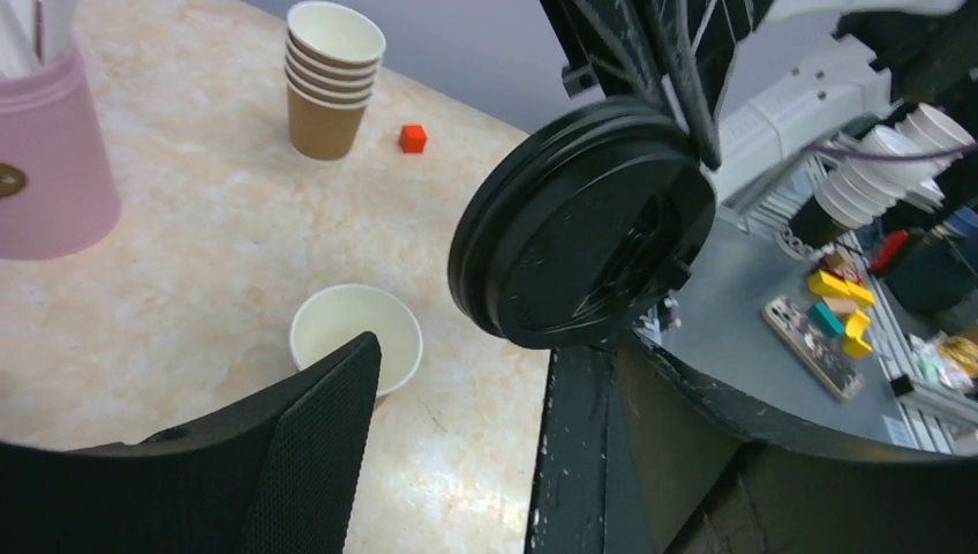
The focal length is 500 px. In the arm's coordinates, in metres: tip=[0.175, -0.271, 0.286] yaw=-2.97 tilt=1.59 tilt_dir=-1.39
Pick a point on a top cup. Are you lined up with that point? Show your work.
Top cup: pixel (337, 37)
Where the gripper would land if it went straight down: (497, 341)
Error right in the image ≈ -0.116 m
Error up in the image ≈ 0.382 m
Image right, in the arm's axes = (cos(yaw), sin(yaw)) = (cos(-2.97), sin(-2.97)) = (-0.985, -0.171)
Image up, in the arm's axes = (-sin(yaw), cos(yaw)) = (0.171, -0.985)
Move = error right * image right + error up * image up = -0.116 * (-0.985, -0.171) + 0.382 * (0.171, -0.985) = (0.180, -0.356) m
New position = tip + move = (0.175, -0.271) + (0.180, -0.356) = (0.355, -0.627) m
Length of the move = sqrt(0.180^2 + (-0.356)^2) = 0.399 m
Lined up (within 0.02 m)? 0.399 >= 0.02, so no
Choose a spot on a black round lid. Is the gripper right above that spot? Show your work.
Black round lid: pixel (581, 231)
Where the gripper would land if it went straight down: (497, 341)
Error right in the image ≈ 0.012 m
Error up in the image ≈ 0.015 m
Image right, in the arm's axes = (cos(yaw), sin(yaw)) = (cos(-2.97), sin(-2.97)) = (-0.985, -0.171)
Image up, in the arm's axes = (-sin(yaw), cos(yaw)) = (0.171, -0.985)
Move = error right * image right + error up * image up = 0.012 * (-0.985, -0.171) + 0.015 * (0.171, -0.985) = (-0.009, -0.017) m
New position = tip + move = (0.175, -0.271) + (-0.009, -0.017) = (0.166, -0.288) m
Length of the move = sqrt((-0.009)^2 + (-0.017)^2) = 0.019 m
Lined up (within 0.02 m)? 0.019 < 0.02, so yes
